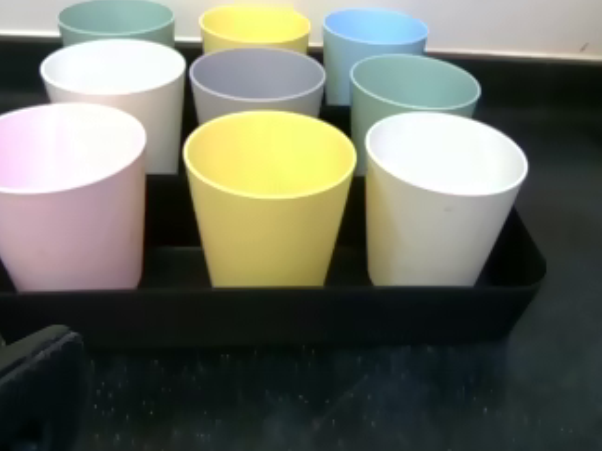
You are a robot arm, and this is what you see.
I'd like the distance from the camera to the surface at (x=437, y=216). 25.5 centimeters
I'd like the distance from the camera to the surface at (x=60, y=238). 25.3 centimeters
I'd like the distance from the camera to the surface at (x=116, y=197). 25.9 centimeters
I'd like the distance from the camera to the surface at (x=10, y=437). 8.3 centimeters
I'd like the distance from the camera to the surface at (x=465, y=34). 46.6 centimeters
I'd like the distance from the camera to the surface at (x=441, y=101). 35.5 centimeters
